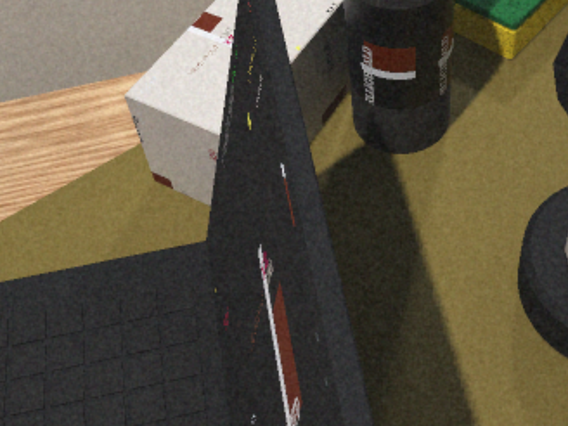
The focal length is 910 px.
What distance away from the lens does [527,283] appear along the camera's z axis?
447 millimetres

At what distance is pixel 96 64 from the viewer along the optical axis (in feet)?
3.196

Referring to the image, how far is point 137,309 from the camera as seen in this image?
18.99 inches

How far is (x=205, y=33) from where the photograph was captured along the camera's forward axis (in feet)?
1.667

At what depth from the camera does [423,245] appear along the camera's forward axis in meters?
0.500

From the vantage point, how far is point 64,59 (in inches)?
37.81

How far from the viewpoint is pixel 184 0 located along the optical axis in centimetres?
92.9

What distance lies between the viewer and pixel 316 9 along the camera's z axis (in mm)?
511
